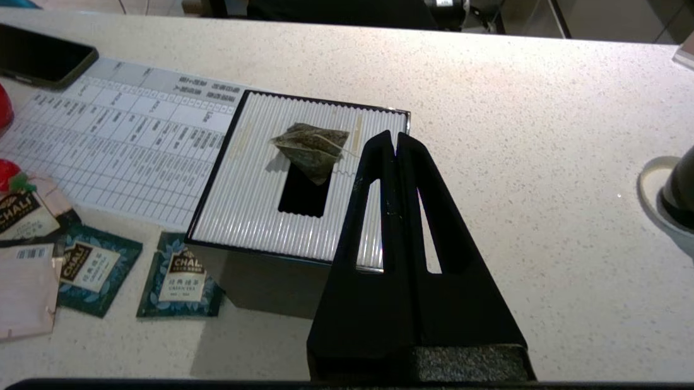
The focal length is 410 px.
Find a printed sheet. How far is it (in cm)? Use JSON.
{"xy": [137, 144], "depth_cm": 48.4}
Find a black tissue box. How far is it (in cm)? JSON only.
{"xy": [270, 214], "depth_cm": 27.1}
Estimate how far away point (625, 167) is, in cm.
48.8
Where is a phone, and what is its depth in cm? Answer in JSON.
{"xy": [24, 56], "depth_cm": 53.7}
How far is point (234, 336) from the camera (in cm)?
37.0
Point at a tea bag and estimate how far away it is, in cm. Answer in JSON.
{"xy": [308, 147], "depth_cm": 28.6}
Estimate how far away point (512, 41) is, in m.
0.608
